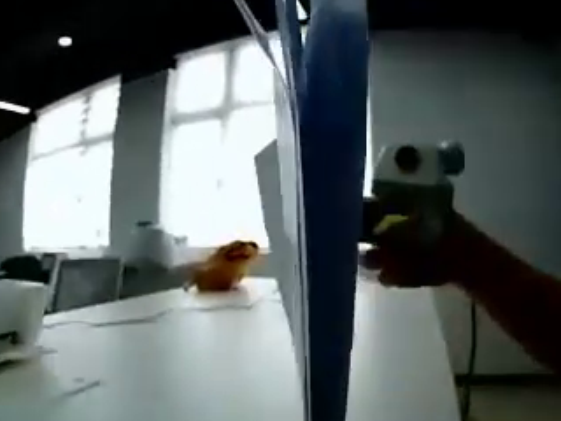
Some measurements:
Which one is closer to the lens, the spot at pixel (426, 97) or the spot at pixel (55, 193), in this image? the spot at pixel (426, 97)
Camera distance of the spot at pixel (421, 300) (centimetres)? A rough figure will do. about 129 cm
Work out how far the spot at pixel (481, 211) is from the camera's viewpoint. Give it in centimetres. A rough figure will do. about 217 cm
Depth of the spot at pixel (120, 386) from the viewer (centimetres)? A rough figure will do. about 51 cm
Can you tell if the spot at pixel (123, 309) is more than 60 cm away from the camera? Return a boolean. true
